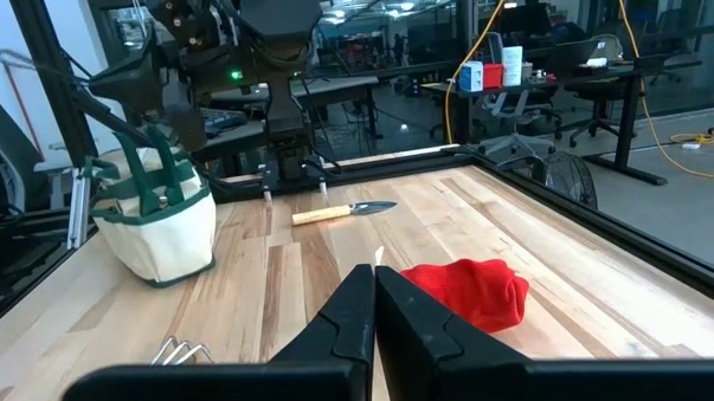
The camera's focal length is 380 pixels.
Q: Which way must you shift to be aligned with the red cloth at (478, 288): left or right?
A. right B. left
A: A
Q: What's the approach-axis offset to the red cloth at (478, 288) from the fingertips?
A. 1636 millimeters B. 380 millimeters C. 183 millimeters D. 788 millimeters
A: C
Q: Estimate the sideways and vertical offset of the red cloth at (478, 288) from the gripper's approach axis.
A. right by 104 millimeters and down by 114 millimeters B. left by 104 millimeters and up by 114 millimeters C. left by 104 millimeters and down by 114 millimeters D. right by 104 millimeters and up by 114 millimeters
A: A
